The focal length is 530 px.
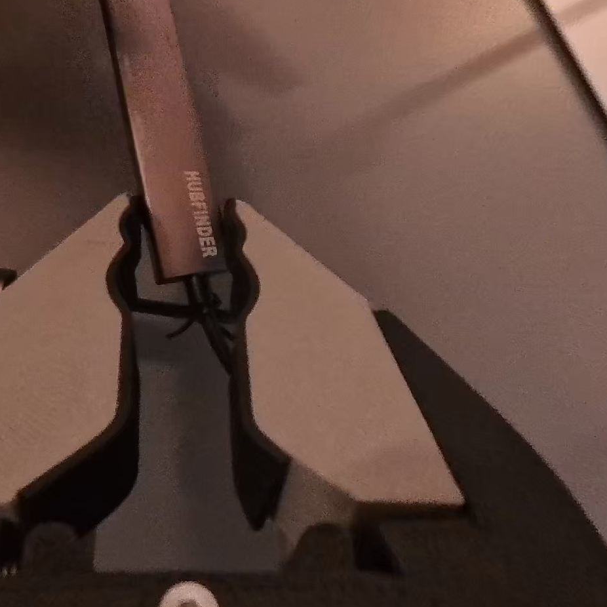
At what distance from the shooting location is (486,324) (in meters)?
0.22

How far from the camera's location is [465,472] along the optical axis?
0.08 metres

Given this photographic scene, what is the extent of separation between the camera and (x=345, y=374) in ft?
0.28

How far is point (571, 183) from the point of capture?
0.794 ft

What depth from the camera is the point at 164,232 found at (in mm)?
134

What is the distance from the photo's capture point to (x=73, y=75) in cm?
17.1

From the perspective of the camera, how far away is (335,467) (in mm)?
73

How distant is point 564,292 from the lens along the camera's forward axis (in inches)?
9.21

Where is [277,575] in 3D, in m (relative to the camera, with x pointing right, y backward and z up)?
(-0.004, -0.057, -0.027)

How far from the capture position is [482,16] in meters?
0.24
